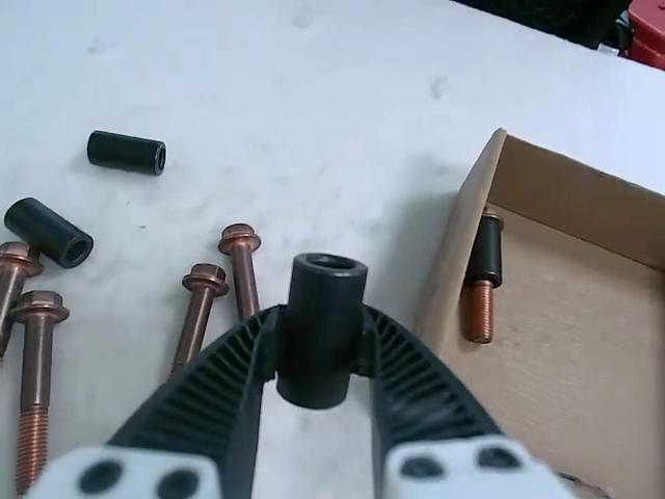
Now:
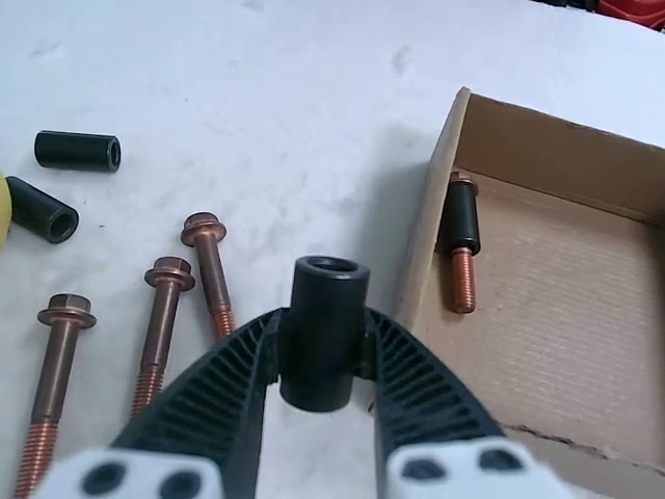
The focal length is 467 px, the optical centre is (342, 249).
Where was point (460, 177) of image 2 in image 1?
[488, 212]
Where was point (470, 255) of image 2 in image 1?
[491, 288]
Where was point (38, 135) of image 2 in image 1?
[92, 135]
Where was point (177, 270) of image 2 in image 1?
[213, 277]
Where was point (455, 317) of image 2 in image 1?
[472, 346]
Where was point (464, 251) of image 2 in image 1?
[486, 283]
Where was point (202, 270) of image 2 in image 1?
[235, 279]
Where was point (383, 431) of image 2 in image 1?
on the gripper
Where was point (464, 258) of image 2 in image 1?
[486, 290]
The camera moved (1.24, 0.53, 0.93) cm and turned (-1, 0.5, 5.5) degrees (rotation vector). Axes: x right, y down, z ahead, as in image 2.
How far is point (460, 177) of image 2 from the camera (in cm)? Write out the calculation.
Same point in image 1: (488, 212)
Lens distortion: small
Corrected for the turn = (488, 212) rotated by (1, -0.5, -5.5) degrees = (479, 190)
Disparity in x = 479 - 460 = 19 px
Pixels from centre = 479 - 342 = 137 px
Depth = (focal length * move right - pixels from centre * move ahead) / disparity = (467 * 1.24 - 137 * 0.93) / 19 = (579.08 - 127.41) / 19 = 451.67 / 19 = 23.8 cm
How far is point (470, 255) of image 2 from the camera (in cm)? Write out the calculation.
Same point in image 1: (491, 288)
Lens distortion: small
Corrected for the turn = (491, 288) rotated by (1, -0.5, -5.5) degrees = (489, 266)
Disparity in x = 489 - 470 = 19 px
Pixels from centre = 489 - 342 = 147 px
Depth = (focal length * move right - pixels from centre * move ahead) / disparity = (467 * 1.24 - 147 * 0.93) / 19 = (579.08 - 136.71) / 19 = 442.37 / 19 = 23.3 cm
